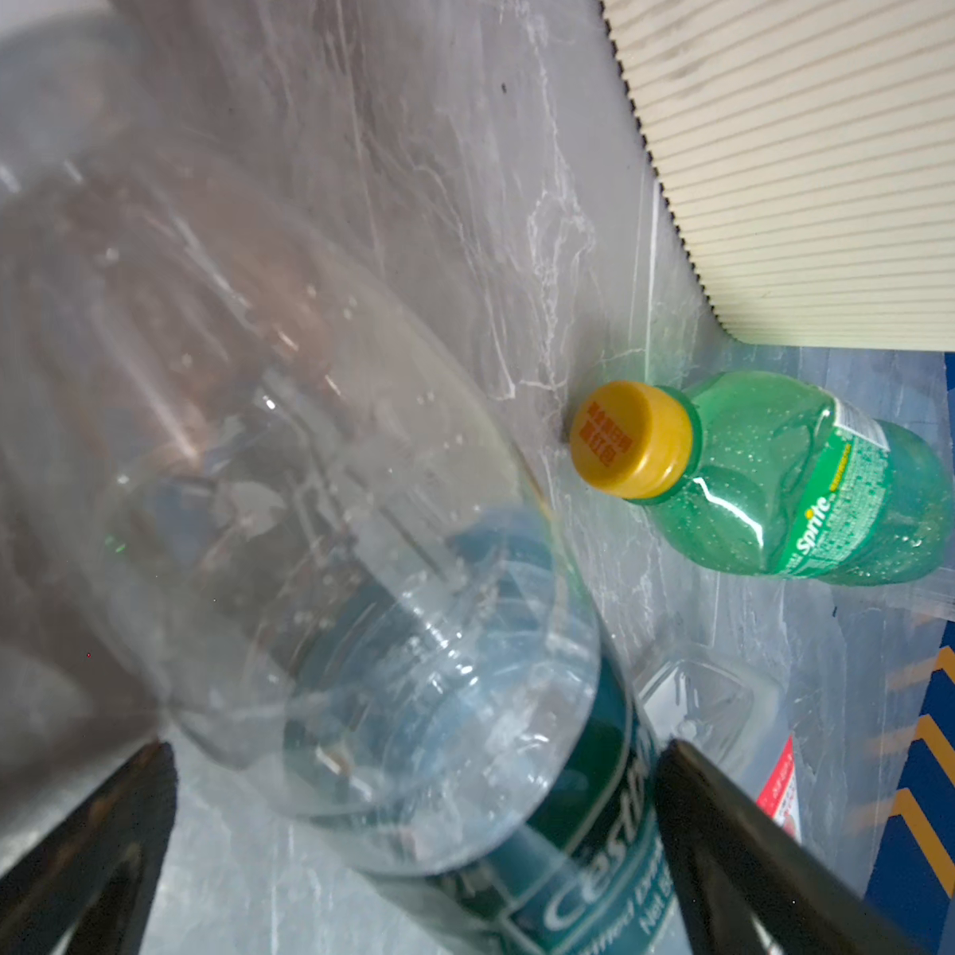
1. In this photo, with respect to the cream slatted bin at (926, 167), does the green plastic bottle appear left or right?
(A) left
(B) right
A
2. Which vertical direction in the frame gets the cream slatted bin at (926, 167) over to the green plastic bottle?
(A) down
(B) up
A
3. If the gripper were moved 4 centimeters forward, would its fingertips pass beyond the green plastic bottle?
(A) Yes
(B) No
B
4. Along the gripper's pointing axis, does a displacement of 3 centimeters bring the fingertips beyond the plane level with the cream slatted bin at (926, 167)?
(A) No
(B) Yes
A
